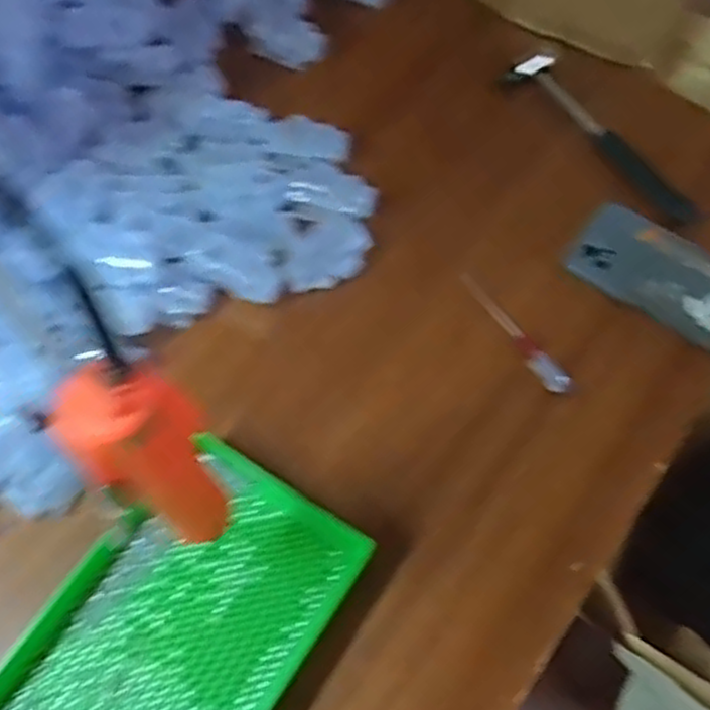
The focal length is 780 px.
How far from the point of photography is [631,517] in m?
0.522

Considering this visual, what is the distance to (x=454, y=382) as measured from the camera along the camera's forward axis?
1.851 feet

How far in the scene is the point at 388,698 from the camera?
0.478m

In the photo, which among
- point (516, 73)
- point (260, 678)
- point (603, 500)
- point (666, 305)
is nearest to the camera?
point (260, 678)

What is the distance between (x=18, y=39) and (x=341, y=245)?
308 mm

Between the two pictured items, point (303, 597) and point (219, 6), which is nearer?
point (303, 597)

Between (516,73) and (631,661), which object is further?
(516,73)

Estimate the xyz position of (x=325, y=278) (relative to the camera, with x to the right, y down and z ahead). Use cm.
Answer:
(-2.2, -5.8, 58.9)

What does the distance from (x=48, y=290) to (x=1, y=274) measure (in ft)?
0.107

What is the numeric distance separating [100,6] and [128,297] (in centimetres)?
27.0

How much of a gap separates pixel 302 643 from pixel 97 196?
0.357 metres

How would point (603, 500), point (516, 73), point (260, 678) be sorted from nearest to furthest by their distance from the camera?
point (260, 678)
point (603, 500)
point (516, 73)

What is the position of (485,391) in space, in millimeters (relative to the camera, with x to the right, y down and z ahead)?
(95, 26, 561)

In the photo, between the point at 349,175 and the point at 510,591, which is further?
the point at 349,175

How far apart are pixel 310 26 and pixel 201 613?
19.39 inches

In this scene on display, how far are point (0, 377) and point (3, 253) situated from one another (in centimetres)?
8.9

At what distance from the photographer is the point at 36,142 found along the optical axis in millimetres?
599

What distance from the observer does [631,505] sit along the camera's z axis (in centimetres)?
52.4

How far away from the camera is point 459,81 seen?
0.696 metres

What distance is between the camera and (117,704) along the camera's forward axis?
461 millimetres

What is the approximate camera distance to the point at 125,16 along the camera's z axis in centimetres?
66.2

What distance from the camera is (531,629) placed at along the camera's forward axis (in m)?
0.500

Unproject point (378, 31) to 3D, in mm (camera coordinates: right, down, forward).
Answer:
(21, -296, 717)
